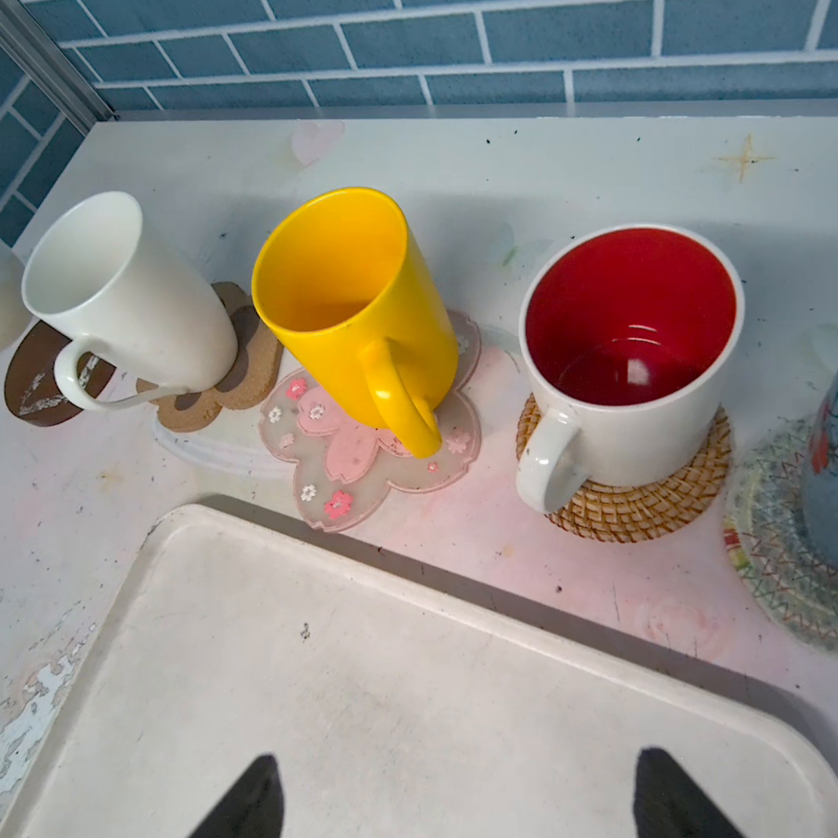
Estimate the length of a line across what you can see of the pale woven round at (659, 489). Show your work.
Real span ≈ 8.5 cm
Edge pixels: (576, 535), (730, 452)
Apparent span = √((730 - 576)² + (535 - 452)²) = 175 px
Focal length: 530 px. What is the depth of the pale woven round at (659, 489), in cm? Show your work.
Depth = focal length · real span / apparent span = 530 · 8.5 / 175 = 25.7 cm
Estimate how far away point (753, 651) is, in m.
0.234
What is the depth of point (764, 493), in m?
0.251
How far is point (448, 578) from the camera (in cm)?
28.6
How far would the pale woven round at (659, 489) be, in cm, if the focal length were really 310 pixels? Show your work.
Depth = focal length · real span / apparent span = 310 · 8.5 / 175 = 15.1 cm
